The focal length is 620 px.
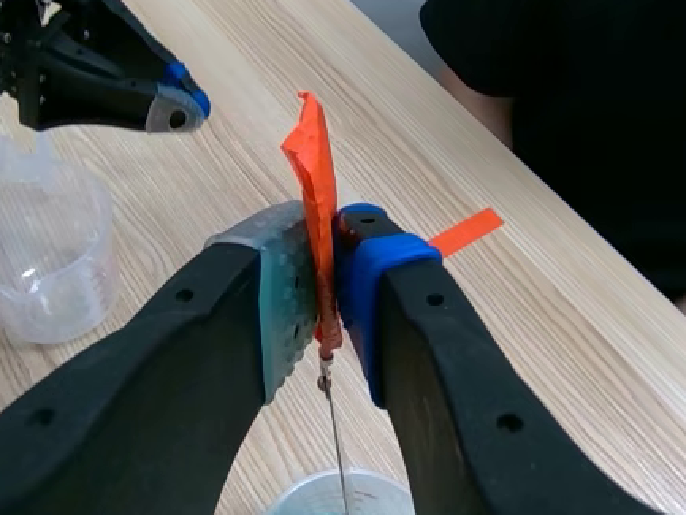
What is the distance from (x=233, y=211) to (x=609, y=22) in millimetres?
341

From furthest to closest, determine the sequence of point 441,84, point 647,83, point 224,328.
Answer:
point 441,84 > point 647,83 > point 224,328

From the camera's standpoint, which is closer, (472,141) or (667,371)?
(667,371)

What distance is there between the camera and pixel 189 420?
8.7 centimetres

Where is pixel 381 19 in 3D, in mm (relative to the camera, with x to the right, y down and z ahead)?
(60, -373, 947)

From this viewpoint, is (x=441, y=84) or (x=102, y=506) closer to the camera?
(x=102, y=506)

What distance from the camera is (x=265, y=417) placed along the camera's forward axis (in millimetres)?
403

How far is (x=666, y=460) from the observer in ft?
1.34

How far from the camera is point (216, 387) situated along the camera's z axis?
0.09 metres

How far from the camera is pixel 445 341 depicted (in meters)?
0.08

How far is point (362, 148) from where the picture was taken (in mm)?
539

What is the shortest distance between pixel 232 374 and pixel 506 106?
608mm

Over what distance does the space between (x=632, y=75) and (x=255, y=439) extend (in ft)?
1.34

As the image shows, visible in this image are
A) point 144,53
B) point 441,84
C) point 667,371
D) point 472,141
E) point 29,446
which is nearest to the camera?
point 29,446

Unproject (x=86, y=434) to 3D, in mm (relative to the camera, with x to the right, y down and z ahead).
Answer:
(-26, 18, 65)

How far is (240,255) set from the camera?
0.331 ft

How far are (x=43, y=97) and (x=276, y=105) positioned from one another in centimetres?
27.3

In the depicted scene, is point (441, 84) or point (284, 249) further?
point (441, 84)

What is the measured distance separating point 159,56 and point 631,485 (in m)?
0.39

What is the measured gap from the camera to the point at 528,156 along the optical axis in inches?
25.40

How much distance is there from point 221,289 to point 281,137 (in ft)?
1.51

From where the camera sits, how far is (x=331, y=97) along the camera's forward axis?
570mm

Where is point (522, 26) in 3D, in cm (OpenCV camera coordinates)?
(16.3, -21.1, 54.2)
